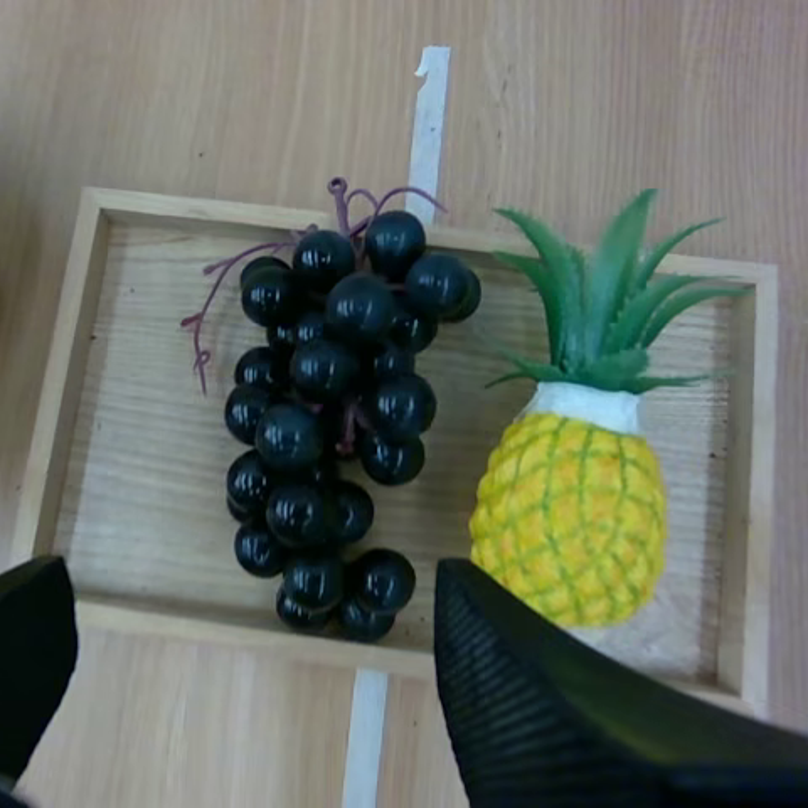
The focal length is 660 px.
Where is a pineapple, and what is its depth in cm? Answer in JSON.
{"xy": [568, 526], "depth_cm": 18.5}
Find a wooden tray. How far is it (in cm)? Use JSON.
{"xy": [130, 455], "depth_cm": 25.1}
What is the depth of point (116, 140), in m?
0.280
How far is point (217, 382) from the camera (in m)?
0.254
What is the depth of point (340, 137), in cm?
27.6
